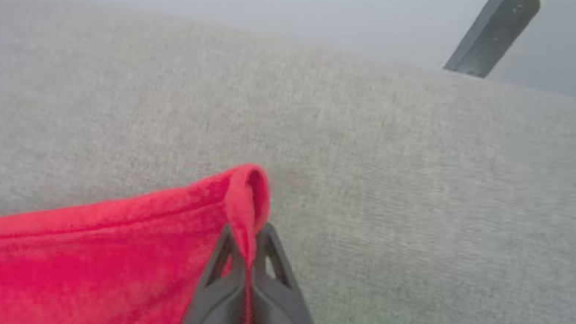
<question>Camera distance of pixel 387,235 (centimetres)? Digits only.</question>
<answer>19.3</answer>
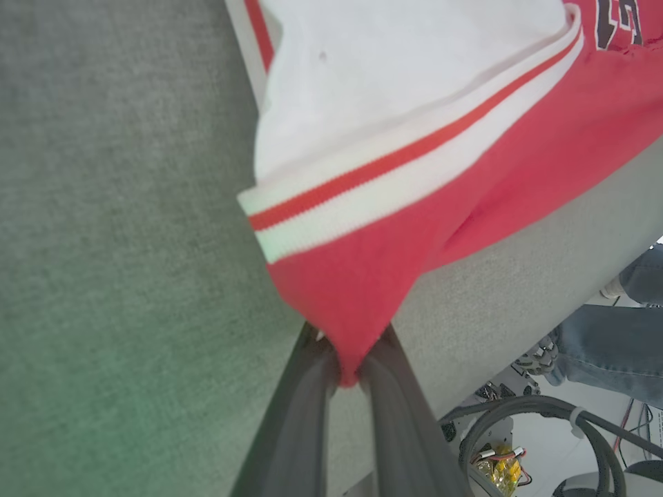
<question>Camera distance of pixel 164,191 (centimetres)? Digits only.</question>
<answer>8.9</answer>
